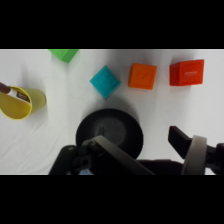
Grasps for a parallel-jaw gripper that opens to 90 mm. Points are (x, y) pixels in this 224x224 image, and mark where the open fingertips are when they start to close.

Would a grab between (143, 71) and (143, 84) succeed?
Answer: No

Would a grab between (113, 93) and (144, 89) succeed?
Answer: No

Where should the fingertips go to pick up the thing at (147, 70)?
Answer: [[124, 79], [156, 76]]

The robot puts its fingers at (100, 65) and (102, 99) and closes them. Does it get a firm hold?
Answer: Yes

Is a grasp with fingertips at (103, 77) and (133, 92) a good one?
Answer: No

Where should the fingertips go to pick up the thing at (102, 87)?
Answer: [[95, 92], [117, 72]]

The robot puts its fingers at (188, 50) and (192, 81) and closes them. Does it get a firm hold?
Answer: No

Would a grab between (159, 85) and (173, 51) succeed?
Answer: No

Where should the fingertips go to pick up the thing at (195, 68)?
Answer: [[175, 89], [190, 57]]

